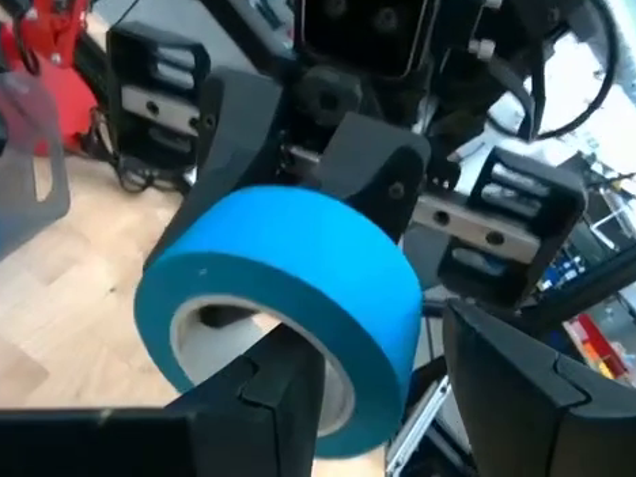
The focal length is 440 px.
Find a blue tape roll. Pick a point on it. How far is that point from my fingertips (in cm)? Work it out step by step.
Where the fingertips would meet: pixel (382, 314), depth ≈ 11.0 cm
Blue tape roll: pixel (281, 252), depth ≈ 7.9 cm
Ahead = object depth - fingertip depth = 7.9 - 11.0 = -3.1 cm
Right of the fingertips ≈ -2.1 cm
Down from the fingertips ≈ -1.6 cm
Total distance = sqrt(ahead^2 + right^2 + down^2) = sqrt((-3.1)^2 + (-2.1)^2 + (-1.6)^2) = 4.1 cm
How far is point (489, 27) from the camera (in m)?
0.19
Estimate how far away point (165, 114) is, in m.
0.17
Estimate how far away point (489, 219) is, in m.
0.15
